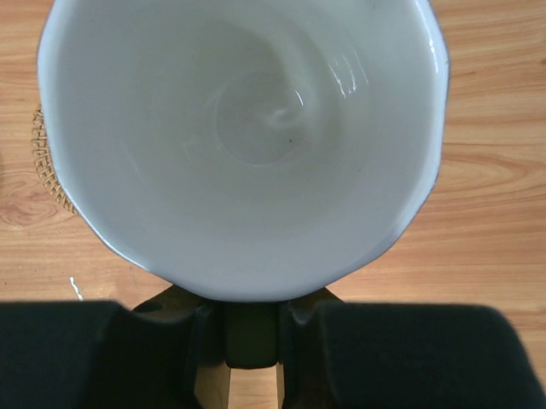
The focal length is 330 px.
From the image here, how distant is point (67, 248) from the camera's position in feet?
0.83

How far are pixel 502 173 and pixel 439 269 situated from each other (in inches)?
3.12

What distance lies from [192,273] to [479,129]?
223 millimetres

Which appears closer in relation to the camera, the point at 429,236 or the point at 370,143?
the point at 370,143

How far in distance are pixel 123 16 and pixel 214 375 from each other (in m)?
0.08

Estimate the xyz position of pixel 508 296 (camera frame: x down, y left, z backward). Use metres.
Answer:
(0.070, -0.178, -0.245)

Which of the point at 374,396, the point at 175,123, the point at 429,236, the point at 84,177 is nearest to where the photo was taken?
the point at 374,396

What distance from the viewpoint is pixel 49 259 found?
25.7 cm

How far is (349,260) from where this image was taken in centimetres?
7.5

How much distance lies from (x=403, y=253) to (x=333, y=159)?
0.577ft

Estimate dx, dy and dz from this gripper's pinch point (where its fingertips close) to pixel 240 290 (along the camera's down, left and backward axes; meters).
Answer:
(0.001, 0.001, 0.073)

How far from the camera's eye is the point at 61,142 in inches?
2.67

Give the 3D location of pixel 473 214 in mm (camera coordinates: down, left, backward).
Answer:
(8, -143, -232)

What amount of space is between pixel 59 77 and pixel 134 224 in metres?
0.03

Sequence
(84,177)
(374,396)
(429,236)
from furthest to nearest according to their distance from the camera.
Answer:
(429,236) → (84,177) → (374,396)

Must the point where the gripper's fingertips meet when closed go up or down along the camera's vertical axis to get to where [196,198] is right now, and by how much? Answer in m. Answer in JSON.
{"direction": "up", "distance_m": 0.020}

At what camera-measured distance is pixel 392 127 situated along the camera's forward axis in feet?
0.26

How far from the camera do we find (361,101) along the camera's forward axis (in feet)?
0.28

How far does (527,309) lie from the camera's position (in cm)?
24.7

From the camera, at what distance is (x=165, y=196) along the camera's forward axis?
0.08m

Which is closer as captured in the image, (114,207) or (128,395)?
(128,395)

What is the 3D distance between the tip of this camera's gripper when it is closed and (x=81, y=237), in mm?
172

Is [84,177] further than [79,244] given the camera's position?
No

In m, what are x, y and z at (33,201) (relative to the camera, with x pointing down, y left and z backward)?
(-0.001, 0.178, -0.247)

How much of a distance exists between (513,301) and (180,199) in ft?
0.89

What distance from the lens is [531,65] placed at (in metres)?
0.21

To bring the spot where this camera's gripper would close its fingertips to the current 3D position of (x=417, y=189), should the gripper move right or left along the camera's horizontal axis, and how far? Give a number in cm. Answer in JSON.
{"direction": "right", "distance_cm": 3.9}
